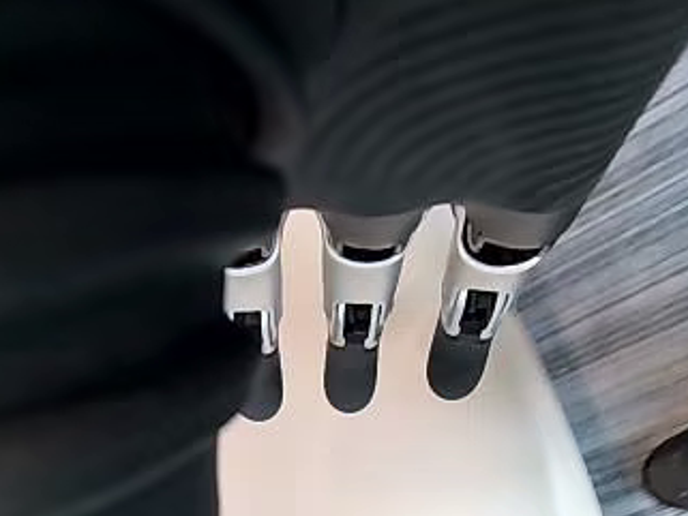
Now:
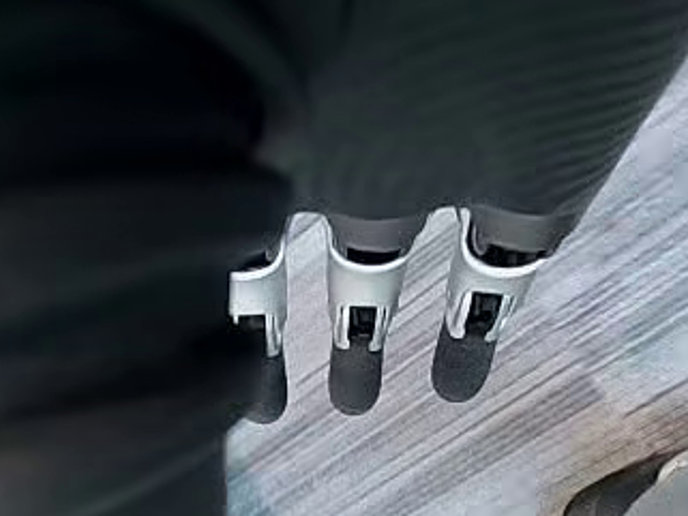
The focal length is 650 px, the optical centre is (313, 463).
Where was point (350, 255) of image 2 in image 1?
on the gripper
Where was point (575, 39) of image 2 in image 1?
on the gripper
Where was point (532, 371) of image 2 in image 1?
out of view
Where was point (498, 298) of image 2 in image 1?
on the gripper
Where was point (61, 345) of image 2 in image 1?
on the gripper
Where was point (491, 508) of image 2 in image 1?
out of view
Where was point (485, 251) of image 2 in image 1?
on the gripper
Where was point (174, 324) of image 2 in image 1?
on the gripper
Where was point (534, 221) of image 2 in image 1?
on the gripper
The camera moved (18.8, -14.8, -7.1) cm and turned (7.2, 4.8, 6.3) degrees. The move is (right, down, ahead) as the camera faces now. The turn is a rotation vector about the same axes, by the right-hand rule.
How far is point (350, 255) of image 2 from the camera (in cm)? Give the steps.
Match in image 1: it moves with the camera, so can't triangulate
Depth by eye ≈ 14.1 cm
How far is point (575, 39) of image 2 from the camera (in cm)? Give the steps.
Match in image 1: it moves with the camera, so can't triangulate
Depth by eye ≈ 6.8 cm
